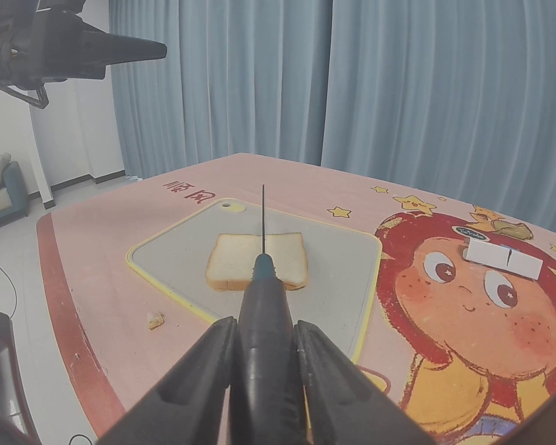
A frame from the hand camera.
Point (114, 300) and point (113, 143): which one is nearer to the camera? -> point (114, 300)
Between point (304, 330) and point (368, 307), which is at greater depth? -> point (368, 307)
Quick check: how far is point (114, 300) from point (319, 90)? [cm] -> 106.1
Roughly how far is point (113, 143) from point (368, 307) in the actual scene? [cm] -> 353.9
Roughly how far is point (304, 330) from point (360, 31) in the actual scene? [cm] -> 111.2
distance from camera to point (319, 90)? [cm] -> 91.4
